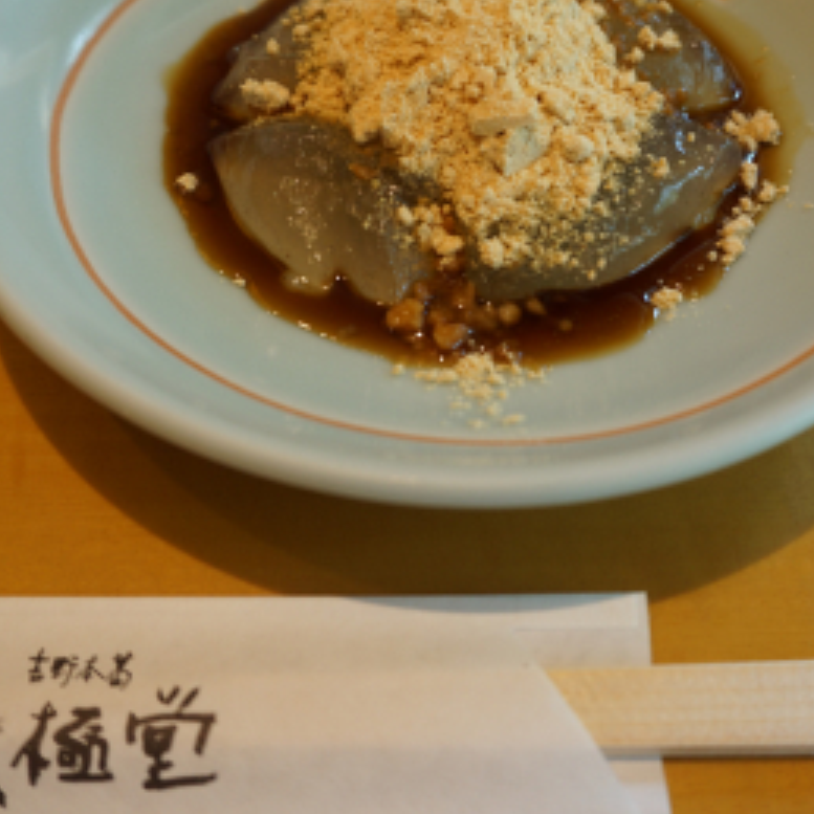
From where the picture was taken, the mochi piece at <633, 212> is about 19.0 cm away.
